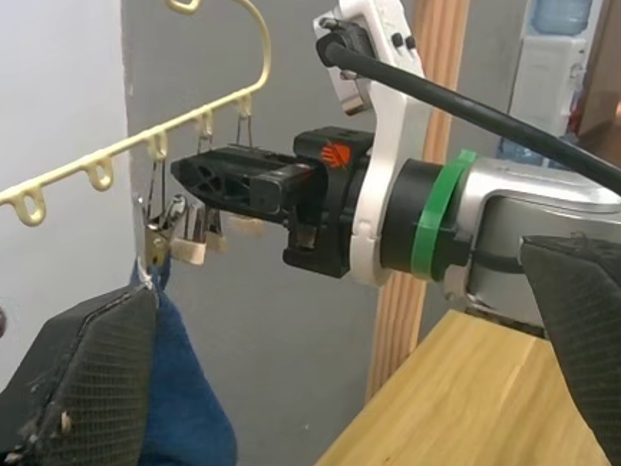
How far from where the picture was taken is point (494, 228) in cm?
22.1

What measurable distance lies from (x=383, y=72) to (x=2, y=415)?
15.0 cm

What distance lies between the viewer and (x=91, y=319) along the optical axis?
0.266 ft

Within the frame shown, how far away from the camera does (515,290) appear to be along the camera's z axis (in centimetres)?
22.3

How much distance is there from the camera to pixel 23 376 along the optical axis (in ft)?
0.232

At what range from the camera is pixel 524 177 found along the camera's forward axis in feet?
0.721

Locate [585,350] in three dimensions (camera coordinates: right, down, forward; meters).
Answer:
(0.042, 0.018, 0.087)

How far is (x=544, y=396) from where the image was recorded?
519mm

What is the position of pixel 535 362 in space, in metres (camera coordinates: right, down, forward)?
(0.220, 0.127, 0.564)

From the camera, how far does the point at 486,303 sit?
0.231 meters

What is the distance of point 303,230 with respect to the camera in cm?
24.1

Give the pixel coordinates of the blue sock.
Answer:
(174,396)

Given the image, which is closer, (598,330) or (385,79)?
(598,330)

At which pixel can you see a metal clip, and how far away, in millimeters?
(169, 234), 242 millimeters

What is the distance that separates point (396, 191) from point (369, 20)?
65 millimetres

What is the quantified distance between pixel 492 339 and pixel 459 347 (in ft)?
0.134

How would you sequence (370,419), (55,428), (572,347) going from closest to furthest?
(55,428), (572,347), (370,419)

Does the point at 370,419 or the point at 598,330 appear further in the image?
the point at 370,419

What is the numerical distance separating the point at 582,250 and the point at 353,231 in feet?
0.467
